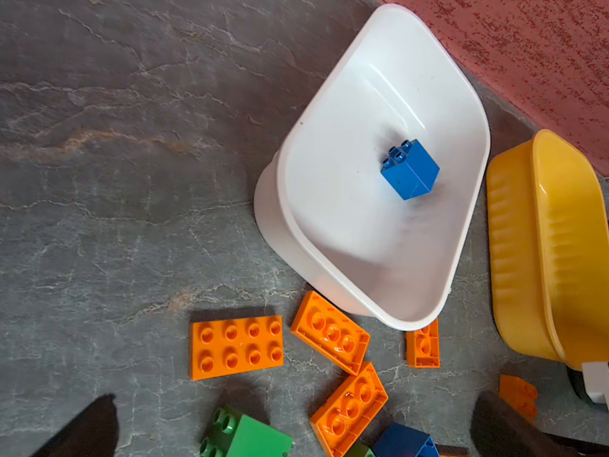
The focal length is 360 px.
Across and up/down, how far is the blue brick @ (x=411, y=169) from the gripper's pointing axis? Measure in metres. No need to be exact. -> right: 0.11 m; down: 0.03 m
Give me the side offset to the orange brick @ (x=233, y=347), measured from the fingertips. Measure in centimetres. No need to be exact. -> left: 4 cm
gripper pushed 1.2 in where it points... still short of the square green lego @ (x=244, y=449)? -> yes
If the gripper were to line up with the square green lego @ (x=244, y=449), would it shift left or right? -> left
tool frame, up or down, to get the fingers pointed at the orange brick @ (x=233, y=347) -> down
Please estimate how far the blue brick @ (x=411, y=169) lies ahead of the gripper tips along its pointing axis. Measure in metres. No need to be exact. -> 0.25 m
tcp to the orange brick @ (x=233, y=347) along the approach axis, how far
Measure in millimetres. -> 112 mm
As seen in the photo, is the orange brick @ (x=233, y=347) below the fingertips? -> no
